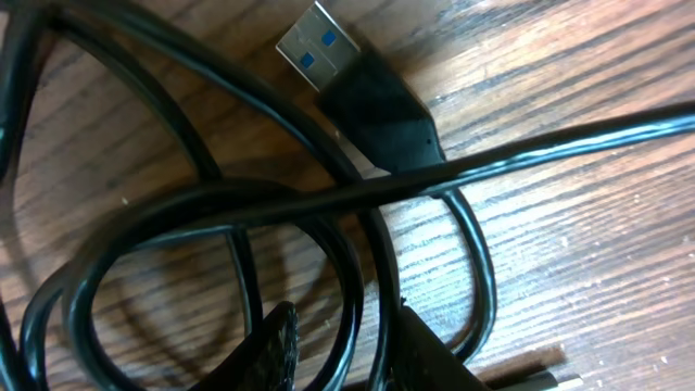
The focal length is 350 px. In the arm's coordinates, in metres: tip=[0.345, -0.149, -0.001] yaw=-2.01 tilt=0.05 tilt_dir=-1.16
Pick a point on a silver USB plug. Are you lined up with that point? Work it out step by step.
Silver USB plug: pixel (317, 47)
Where the gripper would land: (344, 311)
Offset right in the picture ≈ -0.006 m
Offset up in the picture ≈ 0.068 m
Picture right, in the arm's axes = (cos(yaw), sin(yaw)) = (cos(-2.01), sin(-2.01)) = (-0.425, -0.905)
Picture up, in the arm's axes = (-sin(yaw), cos(yaw)) = (0.905, -0.425)
Move = offset right · picture right + offset up · picture up = -0.006 · (-0.425, -0.905) + 0.068 · (0.905, -0.425) = (0.064, -0.023) m
New position = tip + move = (0.345, -0.149) + (0.064, -0.023) = (0.409, -0.172) m
Length of the move = √(0.064² + (-0.023)²) = 0.068 m
Lined up (within 0.02 m)? 0.068 ≥ 0.02, so no
